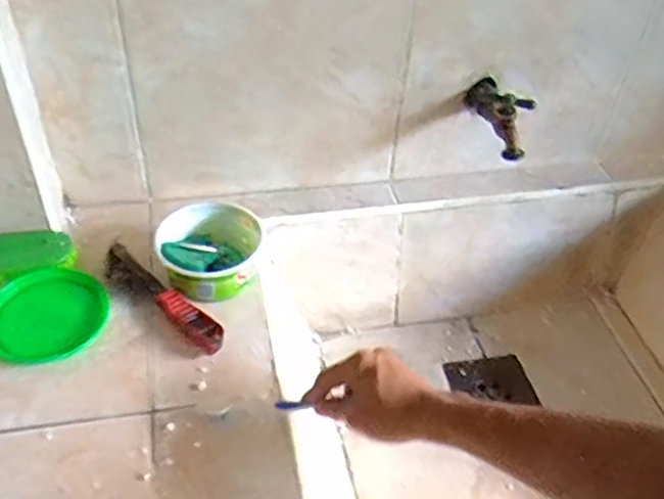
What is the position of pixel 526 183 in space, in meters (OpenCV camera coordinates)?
(0.274, -0.093, 0.932)

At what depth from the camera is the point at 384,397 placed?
0.508 metres

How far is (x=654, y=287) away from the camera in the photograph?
89.0cm

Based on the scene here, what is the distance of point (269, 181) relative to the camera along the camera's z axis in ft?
2.781

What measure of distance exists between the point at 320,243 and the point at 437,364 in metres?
0.230

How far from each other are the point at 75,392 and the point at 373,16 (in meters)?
0.487

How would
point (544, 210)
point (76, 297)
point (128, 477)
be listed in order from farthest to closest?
point (544, 210) → point (76, 297) → point (128, 477)

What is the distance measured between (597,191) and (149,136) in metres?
0.598

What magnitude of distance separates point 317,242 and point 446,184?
0.644ft

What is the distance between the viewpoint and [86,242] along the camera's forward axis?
2.497ft

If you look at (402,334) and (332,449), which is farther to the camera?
(402,334)

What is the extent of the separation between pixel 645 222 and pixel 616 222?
3.6cm

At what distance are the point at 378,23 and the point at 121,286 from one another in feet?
1.299

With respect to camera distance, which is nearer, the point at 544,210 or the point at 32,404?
the point at 32,404

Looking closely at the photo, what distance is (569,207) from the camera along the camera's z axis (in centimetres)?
90.7

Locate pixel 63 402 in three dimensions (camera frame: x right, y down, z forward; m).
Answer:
(-0.247, 0.141, 0.610)

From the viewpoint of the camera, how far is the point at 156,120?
0.743 meters

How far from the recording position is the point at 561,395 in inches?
36.01

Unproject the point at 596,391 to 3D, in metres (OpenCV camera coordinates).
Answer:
(0.361, 0.193, 0.903)

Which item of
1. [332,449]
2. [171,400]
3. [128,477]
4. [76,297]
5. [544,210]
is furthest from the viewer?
[544,210]

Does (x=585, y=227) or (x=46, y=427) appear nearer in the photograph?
(x=46, y=427)

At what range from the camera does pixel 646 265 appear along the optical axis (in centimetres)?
89.6

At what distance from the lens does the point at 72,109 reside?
71.2 cm
